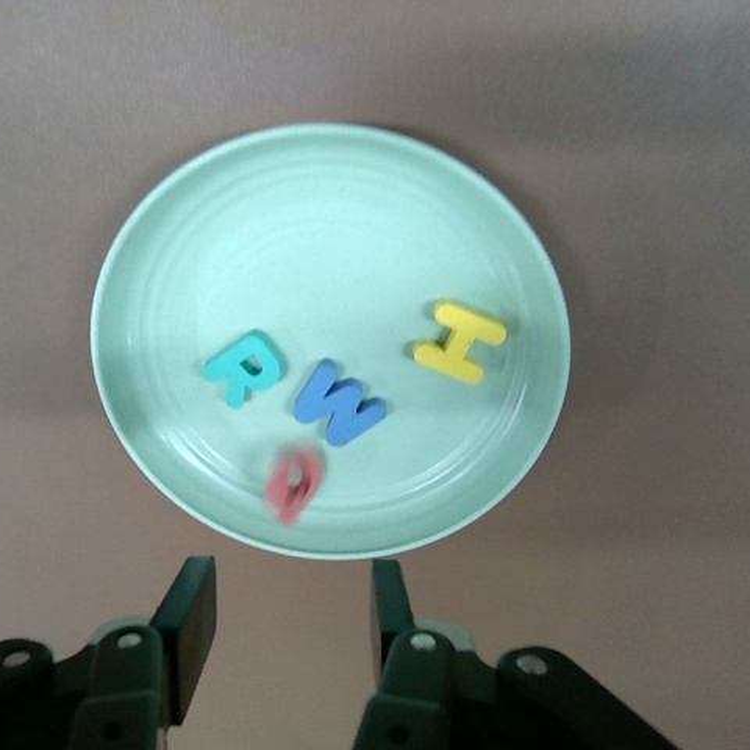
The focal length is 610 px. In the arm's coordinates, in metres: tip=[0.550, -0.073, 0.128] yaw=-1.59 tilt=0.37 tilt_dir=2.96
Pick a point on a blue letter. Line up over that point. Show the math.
Blue letter: pixel (338, 403)
Where the gripper would land: (323, 397)
Offset right in the image ≈ 0.007 m
Offset up in the image ≈ -0.004 m
Image right, in the arm's axes = (cos(yaw), sin(yaw)) = (cos(-1.59), sin(-1.59)) = (-0.019, -1.000)
Image up, in the arm's axes = (-sin(yaw), cos(yaw)) = (1.000, -0.019)
Move = offset right × image right + offset up × image up = 0.007 × (-0.019, -1.000) + (-0.004) × (1.000, -0.019) = (-0.004, -0.007) m
Target = tip + move = (0.550, -0.073) + (-0.004, -0.007) = (0.546, -0.080) m
Distance to move = √((-0.004)² + (-0.007)²) = 0.008 m
Lined up to begin with (within 0.02 m)? 0.008 < 0.02, so yes
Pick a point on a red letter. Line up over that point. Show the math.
Red letter: pixel (296, 485)
Where the gripper would land: (323, 397)
Offset right in the image ≈ -0.015 m
Offset up in the image ≈ -0.050 m
Image right, in the arm's axes = (cos(yaw), sin(yaw)) = (cos(-1.59), sin(-1.59)) = (-0.019, -1.000)
Image up, in the arm's axes = (-sin(yaw), cos(yaw)) = (1.000, -0.019)
Move = offset right × image right + offset up × image up = -0.015 × (-0.019, -1.000) + (-0.050) × (1.000, -0.019) = (-0.050, 0.016) m
Target = tip + move = (0.550, -0.073) + (-0.050, 0.016) = (0.500, -0.057) m
Distance to move = √((-0.050)² + 0.016²) = 0.052 m
Lined up to begin with (within 0.02 m)? 0.052 ≥ 0.02, so no
